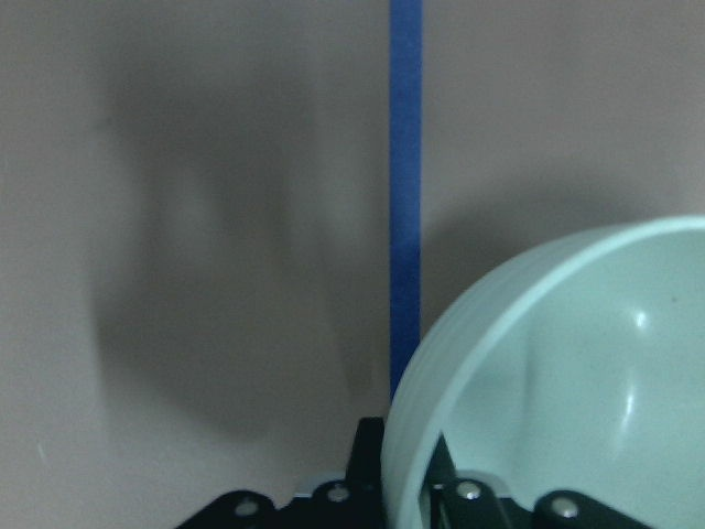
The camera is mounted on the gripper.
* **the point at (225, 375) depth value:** 15.6 cm.
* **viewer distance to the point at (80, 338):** 14.6 cm.
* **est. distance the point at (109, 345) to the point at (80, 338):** 0.8 cm.
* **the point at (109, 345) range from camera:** 14.8 cm.
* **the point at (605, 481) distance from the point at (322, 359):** 10.2 cm.
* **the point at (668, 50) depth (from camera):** 17.0 cm.
